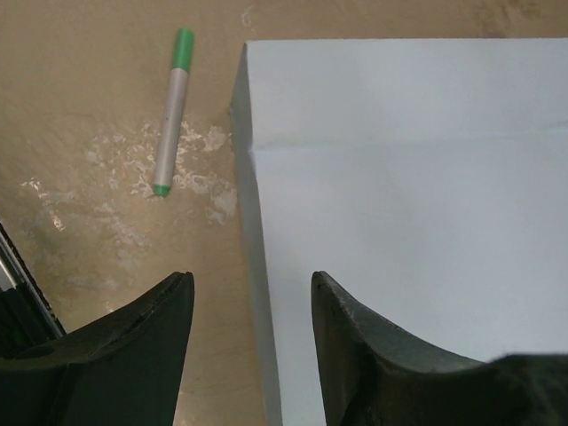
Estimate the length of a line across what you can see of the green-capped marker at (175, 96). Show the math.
True size ≈ 12.4 cm
Edges: (160, 195), (186, 29)
Size in pixels = √((186 - 160)² + (195 - 29)²) = 168 px
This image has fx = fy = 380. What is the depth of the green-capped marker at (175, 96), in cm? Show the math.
Depth = focal length · true size / size in pixels = 380 · 12.4 / 168 = 28.0 cm
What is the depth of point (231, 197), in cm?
29.8
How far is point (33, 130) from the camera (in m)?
0.27
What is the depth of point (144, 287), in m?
0.29
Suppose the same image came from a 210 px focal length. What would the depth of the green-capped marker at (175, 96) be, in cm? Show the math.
Depth = focal length · true size / size in pixels = 210 · 12.4 / 168 = 15.5 cm
